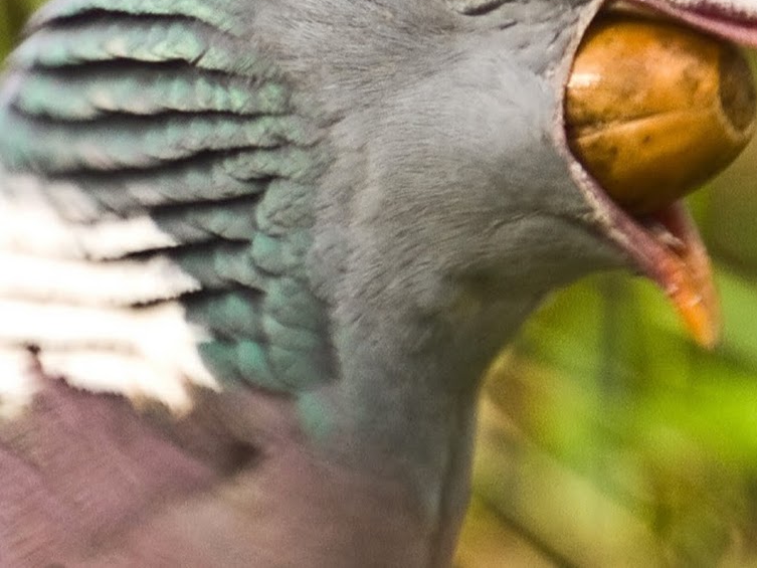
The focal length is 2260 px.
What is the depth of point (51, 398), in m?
0.209
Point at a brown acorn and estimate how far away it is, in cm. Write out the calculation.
Pixel: (655, 109)
Edge pixels: (565, 103), (754, 115)
Apparent span = √((754 - 565)² + (115 - 103)²) = 189 px
True span ≈ 1.7 cm
Distance = focal length × true span / apparent span = 2260 × 1.7 / 189 = 20.3 cm
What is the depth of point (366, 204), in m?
0.206
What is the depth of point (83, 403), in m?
0.209
